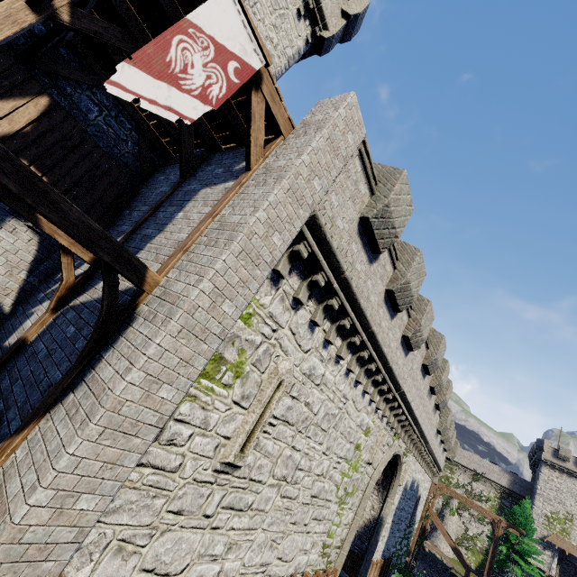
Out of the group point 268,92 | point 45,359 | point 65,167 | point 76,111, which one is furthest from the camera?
point 76,111

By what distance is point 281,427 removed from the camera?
7262 mm

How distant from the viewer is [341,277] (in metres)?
7.10

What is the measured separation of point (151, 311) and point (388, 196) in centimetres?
588

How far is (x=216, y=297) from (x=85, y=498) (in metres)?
2.95

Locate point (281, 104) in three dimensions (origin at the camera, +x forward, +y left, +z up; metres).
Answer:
(5.95, 0.14, 3.80)

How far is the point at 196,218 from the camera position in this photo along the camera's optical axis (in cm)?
570

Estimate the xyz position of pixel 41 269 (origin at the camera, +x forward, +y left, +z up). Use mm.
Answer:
(7719, 6597, 519)

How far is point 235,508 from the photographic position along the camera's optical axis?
654cm

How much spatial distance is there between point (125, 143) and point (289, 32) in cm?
919

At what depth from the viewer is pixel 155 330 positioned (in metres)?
4.02

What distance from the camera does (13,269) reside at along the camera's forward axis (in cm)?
738

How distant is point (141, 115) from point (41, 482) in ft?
31.1

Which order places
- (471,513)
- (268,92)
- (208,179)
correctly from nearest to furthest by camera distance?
(268,92) < (208,179) < (471,513)

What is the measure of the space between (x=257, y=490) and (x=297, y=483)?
1851 mm

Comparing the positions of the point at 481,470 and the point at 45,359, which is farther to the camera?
the point at 481,470

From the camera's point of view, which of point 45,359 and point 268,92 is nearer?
point 45,359

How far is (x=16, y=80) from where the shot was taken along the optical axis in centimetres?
654

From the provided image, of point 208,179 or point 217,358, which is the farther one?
point 208,179

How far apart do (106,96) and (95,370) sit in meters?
8.21

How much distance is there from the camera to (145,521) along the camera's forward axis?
4844 mm

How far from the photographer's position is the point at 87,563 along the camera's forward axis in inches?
167

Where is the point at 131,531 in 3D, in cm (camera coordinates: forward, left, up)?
(468, 255, -394)
